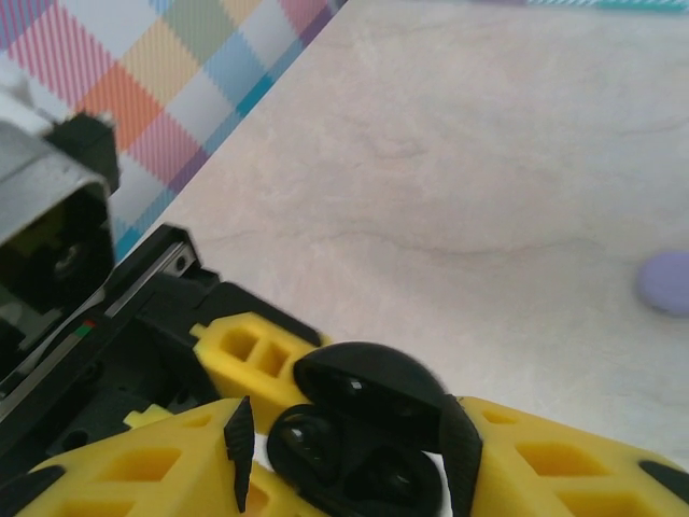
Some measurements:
Operator: If I tell a helper to swap the round lavender puck with the lid, in which direction would they carry the round lavender puck across the image, left or right?
A. left B. right
Robot: A
Operator: If the camera moved only as far as the round lavender puck is away, would it still fall short of the lid?
A. no B. yes
Robot: A
Operator: Numbering them 1 and 2 from the right in this photo, which gets number 1, the black earbud near (307,435) or the round lavender puck?
A. the black earbud B. the round lavender puck
Robot: B
